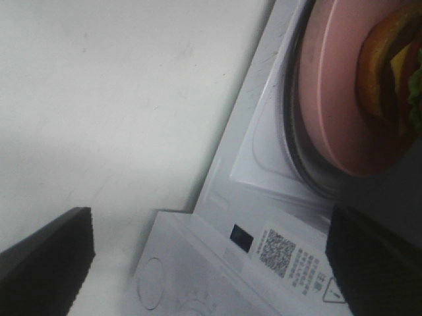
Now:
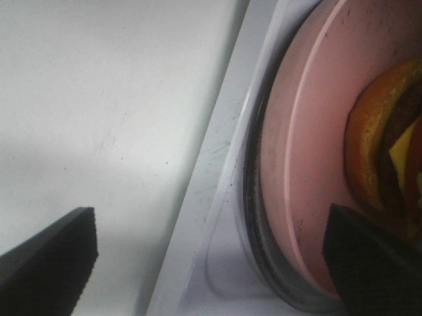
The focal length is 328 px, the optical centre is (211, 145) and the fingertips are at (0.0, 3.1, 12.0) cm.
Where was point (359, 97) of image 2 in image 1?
[371, 30]
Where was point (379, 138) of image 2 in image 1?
[384, 57]
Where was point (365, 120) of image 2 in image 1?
[375, 44]
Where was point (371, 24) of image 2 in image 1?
out of view
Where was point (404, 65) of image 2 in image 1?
[407, 6]
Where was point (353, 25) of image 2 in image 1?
out of view
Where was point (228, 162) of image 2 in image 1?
[275, 67]
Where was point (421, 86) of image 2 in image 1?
[418, 20]
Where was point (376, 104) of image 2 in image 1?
[384, 32]
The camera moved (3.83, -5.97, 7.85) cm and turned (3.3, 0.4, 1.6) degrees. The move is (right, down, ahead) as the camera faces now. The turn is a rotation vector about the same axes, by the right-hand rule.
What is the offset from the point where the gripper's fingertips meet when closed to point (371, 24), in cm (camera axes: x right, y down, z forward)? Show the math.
Same point in image 1: out of view, so can't triangulate
Depth by eye ≈ 23.5 cm
Right of the camera ≈ 11.3 cm
Down from the camera ≈ -8.5 cm
Offset = (right, down, depth) - fingertips = (11.3, -8.5, 23.5) - (0.0, 3.1, 12.0) = (11.3, -11.6, 11.5) cm
Between the fingers? no
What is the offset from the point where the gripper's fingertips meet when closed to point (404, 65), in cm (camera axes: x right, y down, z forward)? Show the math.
Same point in image 1: (407, 6)
Lens distortion: small
With the camera's turn undone = (407, 6) rotated by (-3.3, -0.4, -1.6) degrees = (396, 23)
Parallax in y = 23 - 65 = -42 px
Pixels from centre = 23 - 145 = -122 px
Depth = (focal length · move down - pixels from centre · move ahead) / parallax = (328 · (-5.97) - (-122) · 7.85) / (-42) = (-1958.16 - (-957.7)) / (-42) = -1000.46 / (-42) = 23.8 cm
Right of the camera ≈ 13.8 cm
Down from the camera ≈ -5.7 cm
Offset = (right, down, depth) - fingertips = (13.8, -5.7, 23.8) - (0.0, 3.1, 12.0) = (13.8, -8.8, 11.8) cm
Between the fingers? no
